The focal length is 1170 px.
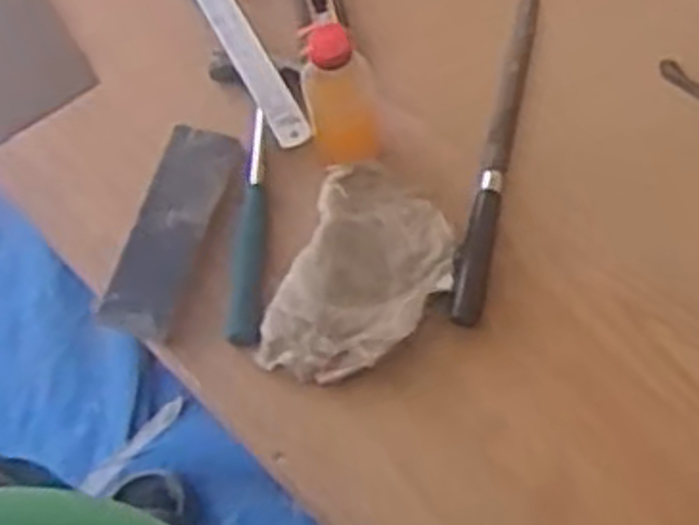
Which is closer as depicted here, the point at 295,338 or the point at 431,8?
the point at 295,338

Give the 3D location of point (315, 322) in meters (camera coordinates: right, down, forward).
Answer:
(-0.025, 0.045, 0.884)

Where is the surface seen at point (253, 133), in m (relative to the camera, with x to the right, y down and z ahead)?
(-0.078, -0.106, 0.959)

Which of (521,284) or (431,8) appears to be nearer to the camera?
(521,284)

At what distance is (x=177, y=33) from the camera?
3.345 ft

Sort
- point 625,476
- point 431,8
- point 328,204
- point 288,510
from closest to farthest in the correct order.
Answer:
point 625,476, point 328,204, point 431,8, point 288,510

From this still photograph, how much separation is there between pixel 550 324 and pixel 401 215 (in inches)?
5.82

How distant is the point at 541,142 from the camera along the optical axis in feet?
3.087

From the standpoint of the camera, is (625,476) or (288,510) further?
(288,510)

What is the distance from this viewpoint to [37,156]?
99.0 cm

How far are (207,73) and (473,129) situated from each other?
0.232 metres

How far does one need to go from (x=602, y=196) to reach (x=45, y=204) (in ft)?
1.486

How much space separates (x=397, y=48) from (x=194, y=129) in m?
0.188

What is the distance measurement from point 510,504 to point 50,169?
463mm

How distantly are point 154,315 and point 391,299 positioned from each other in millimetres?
182

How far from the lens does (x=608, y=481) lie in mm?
833

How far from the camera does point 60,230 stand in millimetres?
959

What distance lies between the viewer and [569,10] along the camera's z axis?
38.96 inches

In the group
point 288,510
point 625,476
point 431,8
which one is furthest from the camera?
point 288,510

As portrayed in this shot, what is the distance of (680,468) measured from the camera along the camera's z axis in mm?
824

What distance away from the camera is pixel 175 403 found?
5.054 feet

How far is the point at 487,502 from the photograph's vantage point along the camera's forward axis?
84.3cm

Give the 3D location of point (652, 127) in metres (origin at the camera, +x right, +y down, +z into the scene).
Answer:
(0.247, -0.110, 0.939)
